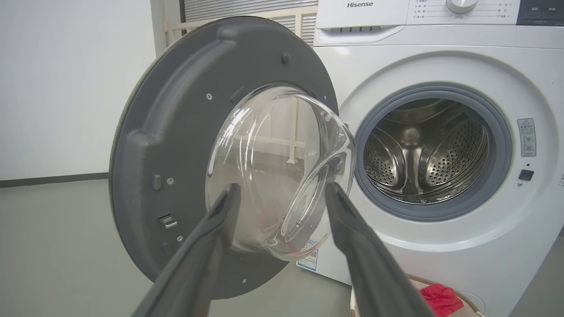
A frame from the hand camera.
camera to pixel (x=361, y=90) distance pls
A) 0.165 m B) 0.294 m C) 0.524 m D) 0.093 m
C) 0.524 m

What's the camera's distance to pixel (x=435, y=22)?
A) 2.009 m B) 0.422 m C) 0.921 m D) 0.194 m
B) 0.422 m

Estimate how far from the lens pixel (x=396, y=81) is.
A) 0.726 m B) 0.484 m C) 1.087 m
B) 0.484 m

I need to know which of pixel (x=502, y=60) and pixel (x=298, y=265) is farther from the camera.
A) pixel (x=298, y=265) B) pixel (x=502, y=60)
A) pixel (x=298, y=265)

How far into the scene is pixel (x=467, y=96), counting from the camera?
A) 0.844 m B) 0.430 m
B) 0.430 m

